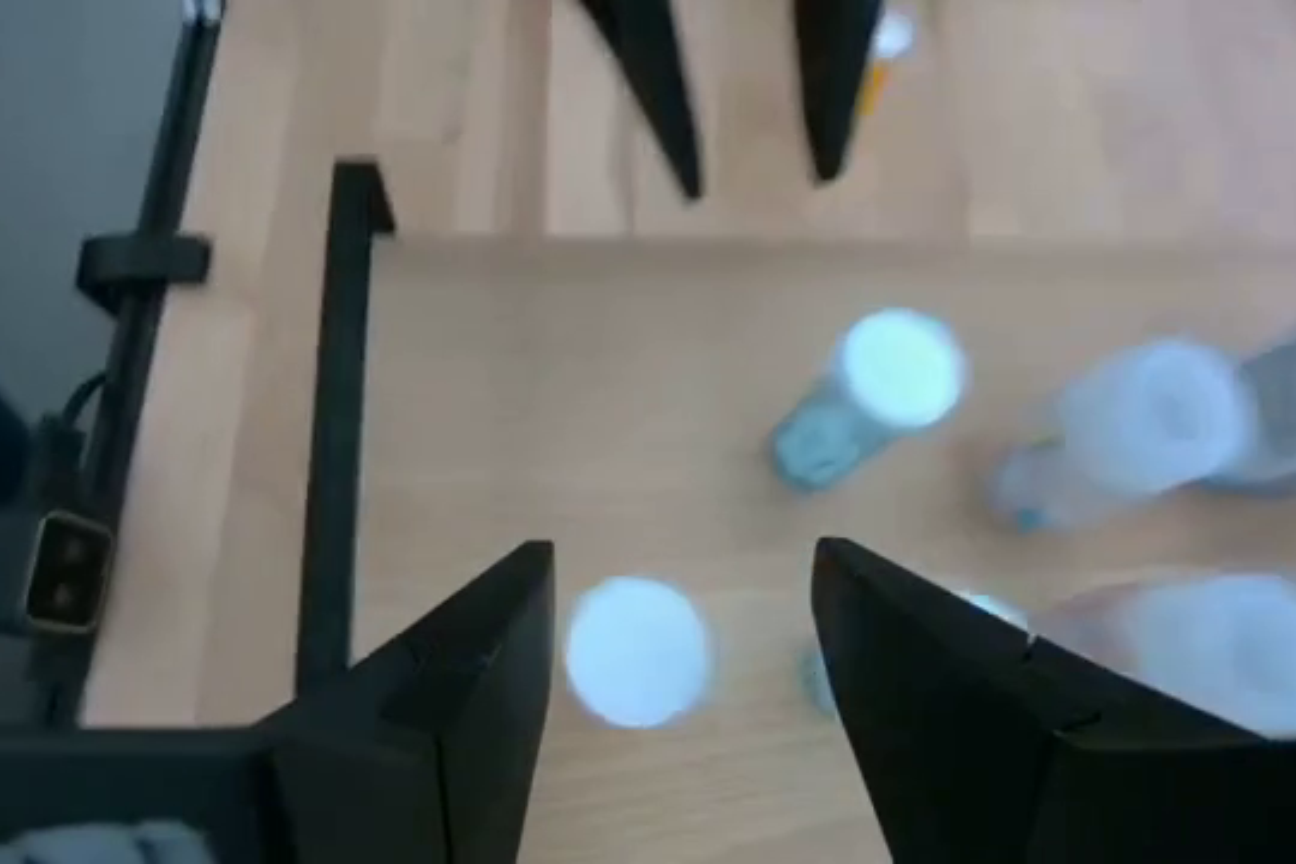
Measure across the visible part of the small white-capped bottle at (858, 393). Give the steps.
Actual size ≈ 2.2 cm
Edges: (835, 354), (888, 443)
Size in pixels = √((888 - 835)² + (443 - 354)²) = 104 px
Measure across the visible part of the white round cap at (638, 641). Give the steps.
Actual size ≈ 2.6 cm
Edges: (638, 577), (638, 726)
Size in pixels = 726 - 577 = 149 px
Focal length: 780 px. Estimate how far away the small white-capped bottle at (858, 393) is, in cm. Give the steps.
Depth = focal length · actual size / size in pixels = 780 · 2.2 / 104 = 16.5 cm
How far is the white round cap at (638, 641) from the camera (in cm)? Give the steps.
Depth = focal length · actual size / size in pixels = 780 · 2.6 / 149 = 13.6 cm
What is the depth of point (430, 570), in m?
0.20
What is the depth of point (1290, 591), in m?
0.16
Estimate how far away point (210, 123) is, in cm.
40.5
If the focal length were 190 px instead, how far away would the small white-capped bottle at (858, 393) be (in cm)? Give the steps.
Depth = focal length · actual size / size in pixels = 190 · 2.2 / 104 = 4.0 cm
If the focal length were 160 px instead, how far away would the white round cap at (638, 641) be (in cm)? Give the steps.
Depth = focal length · actual size / size in pixels = 160 · 2.6 / 149 = 2.8 cm
